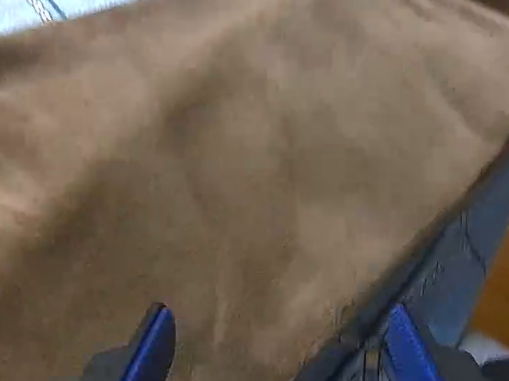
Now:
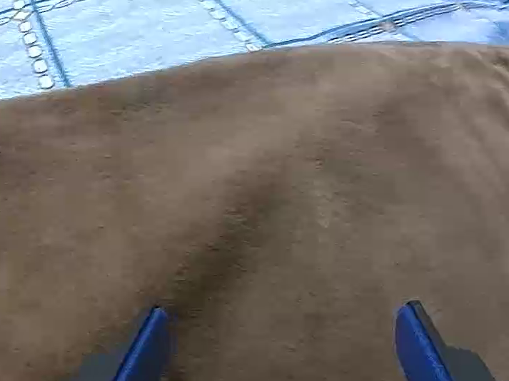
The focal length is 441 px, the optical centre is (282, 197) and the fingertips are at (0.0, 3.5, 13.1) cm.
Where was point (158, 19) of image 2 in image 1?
out of view
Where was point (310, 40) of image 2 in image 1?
out of view
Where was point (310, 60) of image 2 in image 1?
out of view
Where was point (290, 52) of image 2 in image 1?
out of view
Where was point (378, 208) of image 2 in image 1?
[319, 65]
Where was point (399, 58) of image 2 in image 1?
out of view
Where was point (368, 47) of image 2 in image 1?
out of view
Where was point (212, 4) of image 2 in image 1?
out of view
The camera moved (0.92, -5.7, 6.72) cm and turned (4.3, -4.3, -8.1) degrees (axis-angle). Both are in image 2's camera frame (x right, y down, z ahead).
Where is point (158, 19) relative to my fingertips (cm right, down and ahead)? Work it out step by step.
Same point in image 1: out of view, so can't triangulate
Depth ≈ 27.8 cm
Right of the camera ≈ -8.5 cm
Down from the camera ≈ -12.3 cm
From the fingertips = (right, down, depth) - fingertips = (-8.5, -12.3, 27.8) - (0.0, 3.5, 13.1) = (-8.5, -15.8, 14.7) cm
Is that point where the fingertips would close? no
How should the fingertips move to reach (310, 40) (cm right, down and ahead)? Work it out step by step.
Same point in image 1: out of view, so can't triangulate
Depth ≈ 30.2 cm
Right of the camera ≈ 2.0 cm
Down from the camera ≈ -11.3 cm
From the fingertips = (right, down, depth) - fingertips = (2.0, -11.3, 30.2) - (0.0, 3.5, 13.1) = (2.0, -14.8, 17.1) cm
Is that point where the fingertips would close? no
